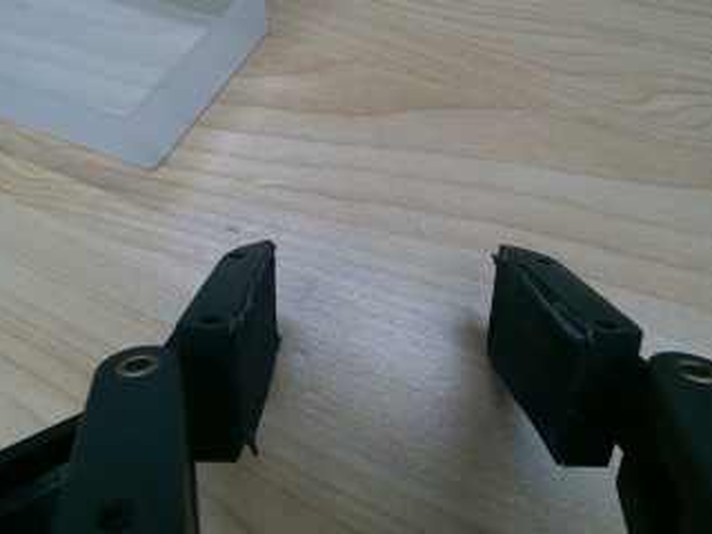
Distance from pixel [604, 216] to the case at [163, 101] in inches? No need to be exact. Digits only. 5
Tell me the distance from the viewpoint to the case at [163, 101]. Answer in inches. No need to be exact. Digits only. 5
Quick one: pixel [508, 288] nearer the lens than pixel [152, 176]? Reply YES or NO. YES
